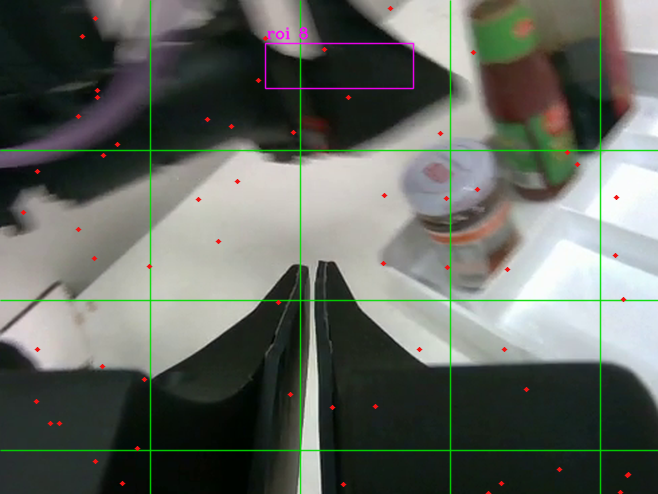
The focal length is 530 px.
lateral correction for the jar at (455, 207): Right by 3.2 inches
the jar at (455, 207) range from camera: 12.7 inches
